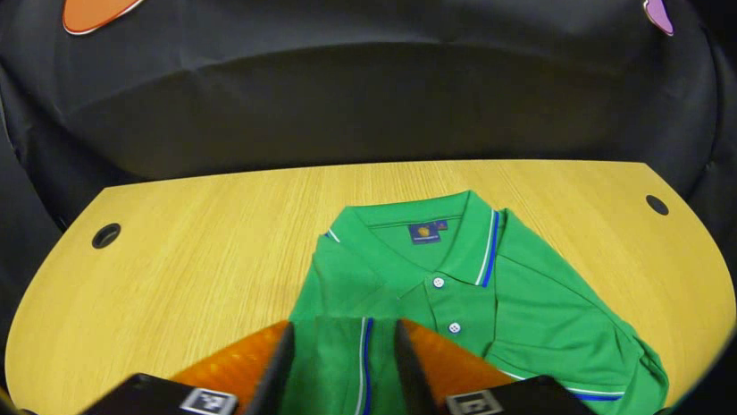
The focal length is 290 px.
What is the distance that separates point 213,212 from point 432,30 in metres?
0.34

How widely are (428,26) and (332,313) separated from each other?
32.9cm

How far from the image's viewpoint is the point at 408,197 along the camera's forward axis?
309 millimetres

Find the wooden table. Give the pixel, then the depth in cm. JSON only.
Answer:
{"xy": [202, 260], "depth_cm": 23.6}

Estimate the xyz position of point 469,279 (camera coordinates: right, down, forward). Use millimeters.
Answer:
(81, 64, 211)

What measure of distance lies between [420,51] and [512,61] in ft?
0.39

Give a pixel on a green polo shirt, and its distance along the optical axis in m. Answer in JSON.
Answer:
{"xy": [497, 296], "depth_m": 0.196}

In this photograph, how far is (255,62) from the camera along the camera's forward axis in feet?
0.89

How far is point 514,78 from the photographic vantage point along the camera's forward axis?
29.0cm

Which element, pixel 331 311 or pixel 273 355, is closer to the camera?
pixel 273 355

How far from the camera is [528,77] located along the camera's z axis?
289mm

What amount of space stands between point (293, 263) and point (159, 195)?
0.26 meters

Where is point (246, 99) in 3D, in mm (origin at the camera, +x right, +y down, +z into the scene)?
(-147, -151, 304)

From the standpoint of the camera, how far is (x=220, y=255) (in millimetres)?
243

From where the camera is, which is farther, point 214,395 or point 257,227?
point 257,227

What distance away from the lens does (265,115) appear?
12.70 inches

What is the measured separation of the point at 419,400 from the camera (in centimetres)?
8.0

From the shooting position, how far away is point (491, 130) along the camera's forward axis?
0.35 meters

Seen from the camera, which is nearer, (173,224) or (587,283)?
(587,283)
